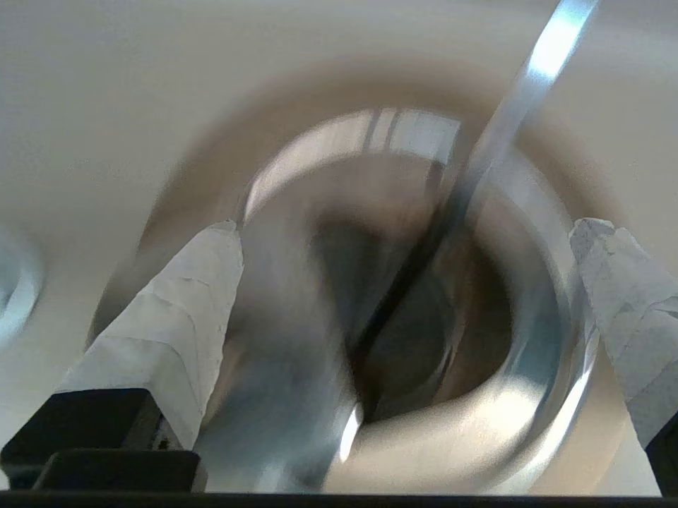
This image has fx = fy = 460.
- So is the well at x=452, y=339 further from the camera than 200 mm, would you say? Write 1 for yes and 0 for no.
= 1
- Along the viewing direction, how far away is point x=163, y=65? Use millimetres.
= 301
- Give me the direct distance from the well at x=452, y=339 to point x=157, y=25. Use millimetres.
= 277
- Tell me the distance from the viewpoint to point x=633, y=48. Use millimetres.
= 323
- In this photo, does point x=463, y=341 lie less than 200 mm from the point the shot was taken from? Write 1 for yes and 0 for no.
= 0
